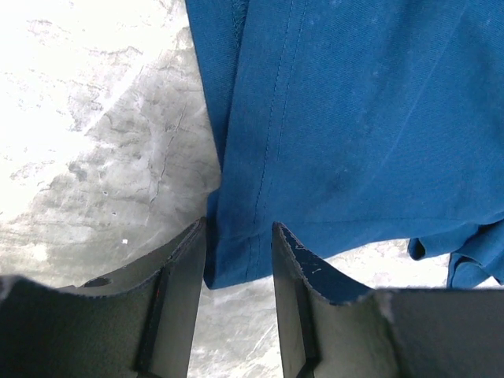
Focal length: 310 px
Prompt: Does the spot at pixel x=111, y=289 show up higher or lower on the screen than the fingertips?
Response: lower

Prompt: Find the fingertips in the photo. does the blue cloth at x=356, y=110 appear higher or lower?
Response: higher

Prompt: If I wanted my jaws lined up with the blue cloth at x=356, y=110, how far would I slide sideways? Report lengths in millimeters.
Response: 59 millimeters right

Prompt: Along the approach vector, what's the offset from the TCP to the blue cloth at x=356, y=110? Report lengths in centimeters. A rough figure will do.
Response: 5 centimeters

